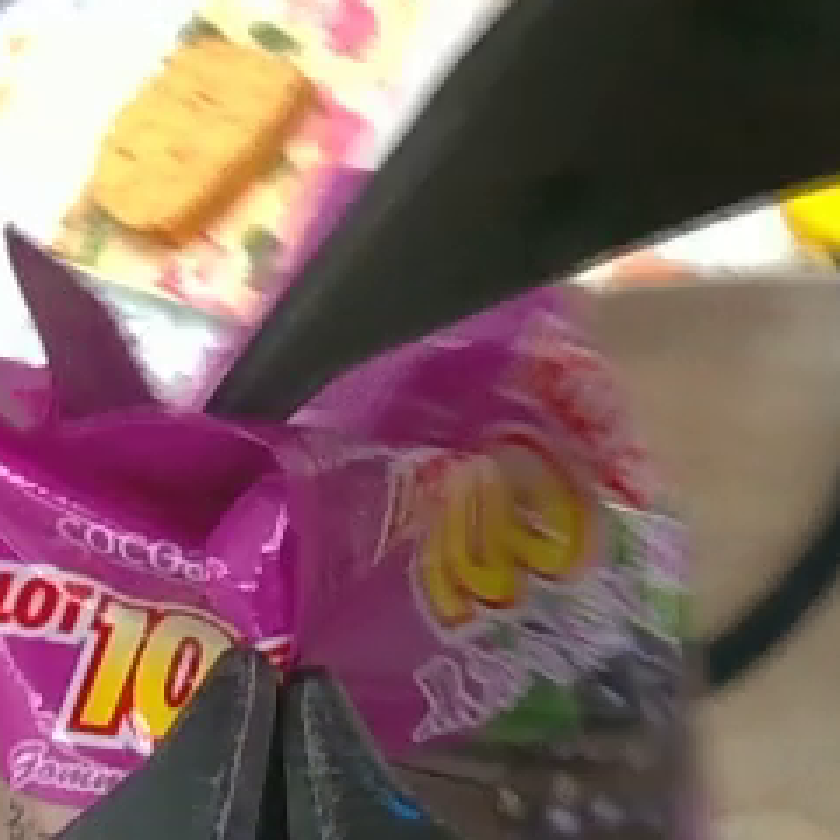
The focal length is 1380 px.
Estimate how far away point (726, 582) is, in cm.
33.2
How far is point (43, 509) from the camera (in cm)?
15.0
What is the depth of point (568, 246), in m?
0.11
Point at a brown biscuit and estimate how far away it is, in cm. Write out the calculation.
Position in the image: (187, 138)
Endpoints: (117, 223), (276, 55)
Apparent size = √((276 − 117)² + (223 − 55)²) = 231 px
Real size ≈ 11.4 cm
Depth = focal length × real size / apparent size = 1380 × 11.4 / 231 = 68.1 cm
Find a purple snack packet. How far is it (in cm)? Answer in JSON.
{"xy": [390, 582], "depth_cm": 16.0}
